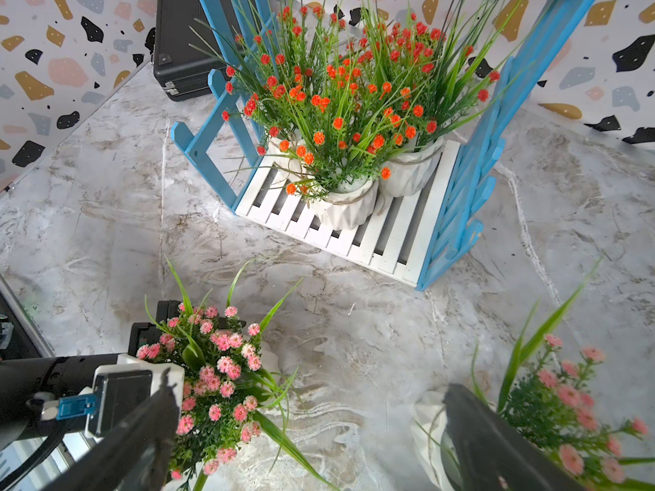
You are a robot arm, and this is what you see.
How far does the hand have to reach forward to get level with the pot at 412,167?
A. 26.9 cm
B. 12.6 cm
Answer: A
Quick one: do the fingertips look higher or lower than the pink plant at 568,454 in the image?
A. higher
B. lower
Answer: A
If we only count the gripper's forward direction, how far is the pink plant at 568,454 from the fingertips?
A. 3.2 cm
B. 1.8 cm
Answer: B
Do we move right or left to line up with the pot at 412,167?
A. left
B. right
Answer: B
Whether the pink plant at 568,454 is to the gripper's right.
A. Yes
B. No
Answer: A
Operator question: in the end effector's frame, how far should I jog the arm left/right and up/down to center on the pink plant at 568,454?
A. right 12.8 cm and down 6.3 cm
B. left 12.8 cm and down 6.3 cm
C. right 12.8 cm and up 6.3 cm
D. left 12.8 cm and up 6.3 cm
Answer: A
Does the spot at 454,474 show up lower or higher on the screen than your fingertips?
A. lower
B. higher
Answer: A
